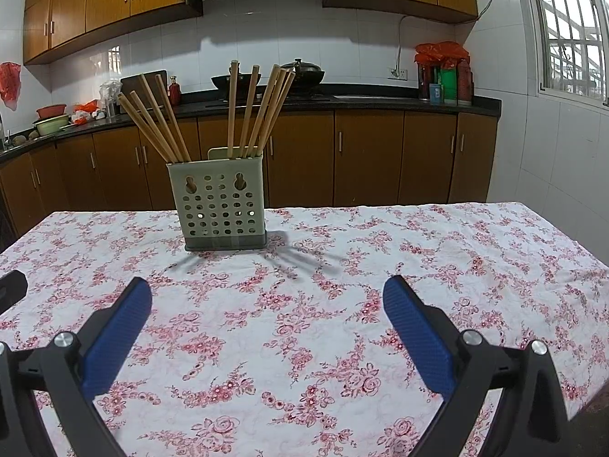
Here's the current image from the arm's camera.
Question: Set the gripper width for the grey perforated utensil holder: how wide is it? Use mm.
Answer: 130

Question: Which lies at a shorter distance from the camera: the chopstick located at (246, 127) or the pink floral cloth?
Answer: pink floral cloth

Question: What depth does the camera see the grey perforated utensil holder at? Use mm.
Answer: 392

